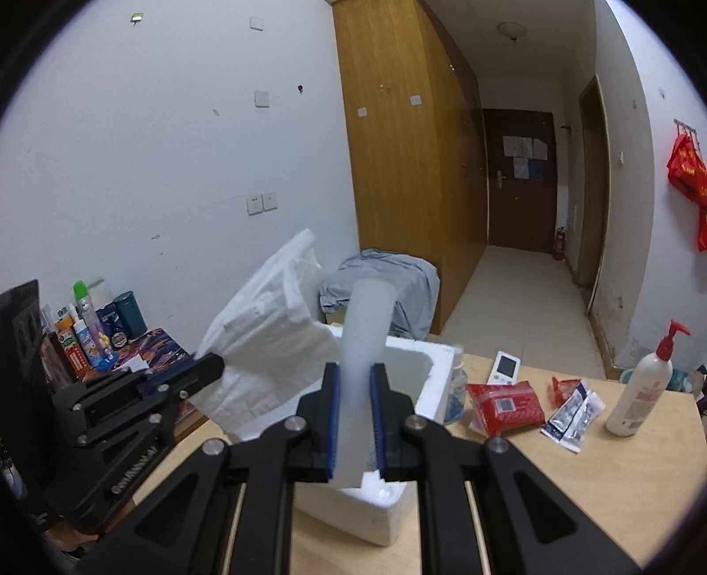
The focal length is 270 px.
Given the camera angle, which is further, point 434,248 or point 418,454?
point 434,248

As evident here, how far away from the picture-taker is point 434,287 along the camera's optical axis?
1582 millimetres

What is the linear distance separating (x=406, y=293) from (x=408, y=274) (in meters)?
0.148

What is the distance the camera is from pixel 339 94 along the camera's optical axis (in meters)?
1.378

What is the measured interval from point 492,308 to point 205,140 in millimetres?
2262

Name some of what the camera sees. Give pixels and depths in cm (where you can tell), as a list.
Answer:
- pale foam strip (369, 319): 13.2 cm
- wooden table (619, 486)
- pump bottle (640, 389)
- cloth-covered box (417, 287): 146.1 cm
- red packet (504, 405): 29.9 cm
- cluttered side table (102, 327)

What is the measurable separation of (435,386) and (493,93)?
13.821 feet

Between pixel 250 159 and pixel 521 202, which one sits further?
pixel 521 202

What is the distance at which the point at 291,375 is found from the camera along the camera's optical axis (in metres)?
0.170

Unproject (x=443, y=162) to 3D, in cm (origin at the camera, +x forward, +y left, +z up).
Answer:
(140.9, -53.8, 83.1)

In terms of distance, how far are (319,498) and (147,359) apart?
663 millimetres

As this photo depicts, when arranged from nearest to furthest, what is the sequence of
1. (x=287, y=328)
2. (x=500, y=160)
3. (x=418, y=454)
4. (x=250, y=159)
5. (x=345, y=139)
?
(x=418, y=454)
(x=287, y=328)
(x=250, y=159)
(x=345, y=139)
(x=500, y=160)

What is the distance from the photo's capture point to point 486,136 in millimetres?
2942

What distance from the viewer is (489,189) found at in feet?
10.720

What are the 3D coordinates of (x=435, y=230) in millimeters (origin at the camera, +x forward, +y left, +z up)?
(1522, -480, 422)

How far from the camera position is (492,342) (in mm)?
1678

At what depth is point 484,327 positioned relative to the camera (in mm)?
1848

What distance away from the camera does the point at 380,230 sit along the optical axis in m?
1.737
